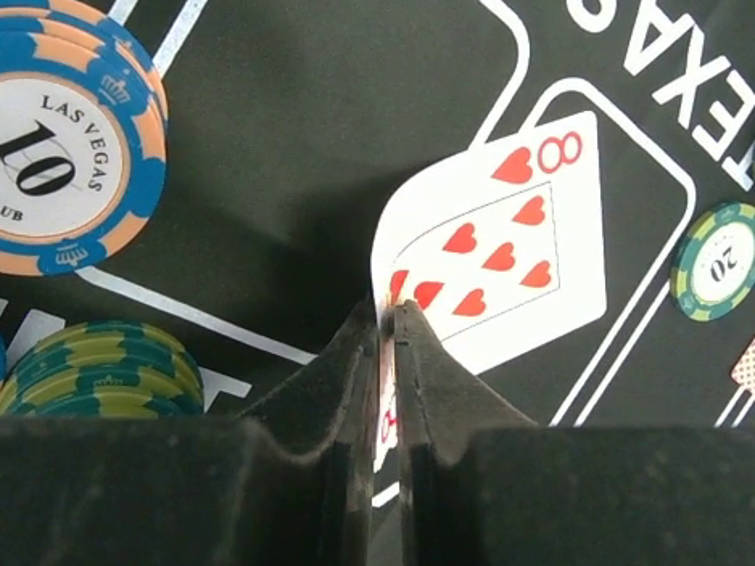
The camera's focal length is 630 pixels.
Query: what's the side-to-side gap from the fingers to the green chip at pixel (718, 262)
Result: 10 cm to the right
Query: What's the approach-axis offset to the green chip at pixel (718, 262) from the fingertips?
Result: ~4 cm
